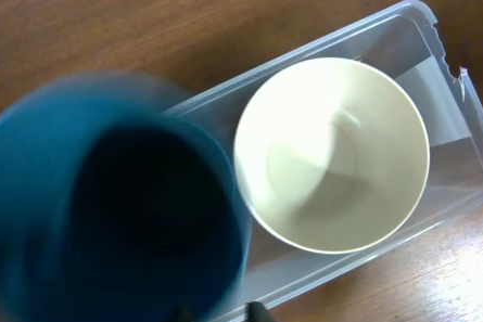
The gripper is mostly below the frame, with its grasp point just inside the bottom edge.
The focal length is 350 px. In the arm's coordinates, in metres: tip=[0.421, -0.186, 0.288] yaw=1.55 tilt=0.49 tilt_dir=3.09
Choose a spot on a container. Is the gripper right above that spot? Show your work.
Container: pixel (391, 39)
Where the gripper would land: (217, 235)
Offset right in the picture ≈ 0.155 m
Offset up in the picture ≈ 0.182 m
Picture right, in the arm's axes = (cos(yaw), sin(yaw)) = (cos(1.55), sin(1.55)) = (0.021, 1.000)
Picture up, in the arm's axes = (-sin(yaw), cos(yaw)) = (-1.000, 0.021)
Move = offset right × picture right + offset up × picture up = 0.155 × (0.021, 1.000) + 0.182 × (-1.000, 0.021) = (-0.179, 0.159) m
New position = tip + move = (0.421, -0.186) + (-0.179, 0.159) = (0.242, -0.027) m
Distance to move = √((-0.179)² + 0.159²) = 0.239 m
Lined up (within 0.02 m)? 0.239 ≥ 0.02, so no
